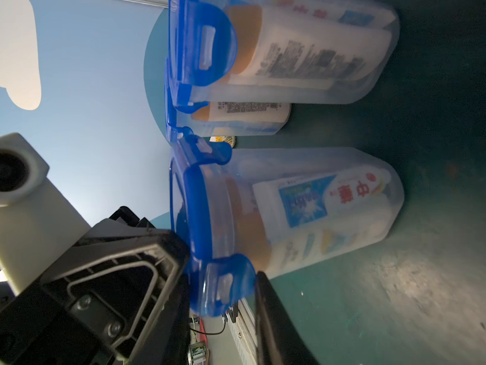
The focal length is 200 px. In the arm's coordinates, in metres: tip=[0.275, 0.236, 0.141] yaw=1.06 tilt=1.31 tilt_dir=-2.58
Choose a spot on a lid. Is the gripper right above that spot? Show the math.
Lid: at (220, 278)
Spot straight below the gripper: (415, 256)
Offset right in the picture: about 0.009 m (as if seen from straight overhead; perspective puts the point's pixel left of the landing spot)
Offset up in the picture: about 0.008 m (as if seen from straight overhead; perspective puts the point's pixel below the landing spot)
Picture right, in the arm's axes = (cos(yaw), sin(yaw)) = (cos(1.06), sin(1.06)) = (0.489, 0.872)
Picture up, in the arm's axes = (-sin(yaw), cos(yaw)) = (-0.872, 0.489)
Move = offset right * picture right + offset up * picture up = 0.009 * (0.489, 0.872) + 0.008 * (-0.872, 0.489) = (-0.003, 0.012) m
Target = tip + move = (0.275, 0.236) + (-0.003, 0.012) = (0.272, 0.248) m
Length of the move = sqrt((-0.003)^2 + 0.012^2) = 0.012 m
Lined up (within 0.02 m)? 0.012 < 0.02, so yes
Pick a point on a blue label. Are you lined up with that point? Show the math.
Blue label: at (305, 209)
Spot straight below the gripper: (415, 256)
Offset right in the picture: about 0.001 m
Offset up in the picture: about 0.031 m
Picture right, in the arm's axes = (cos(yaw), sin(yaw)) = (cos(1.06), sin(1.06)) = (0.489, 0.872)
Picture up, in the arm's axes = (-sin(yaw), cos(yaw)) = (-0.872, 0.489)
Move = offset right * picture right + offset up * picture up = 0.001 * (0.489, 0.872) + 0.031 * (-0.872, 0.489) = (-0.027, 0.016) m
Target = tip + move = (0.275, 0.236) + (-0.027, 0.016) = (0.248, 0.252) m
Length of the move = sqrt((-0.027)^2 + 0.016^2) = 0.031 m
Lined up (within 0.02 m)? 0.031 >= 0.02, so no
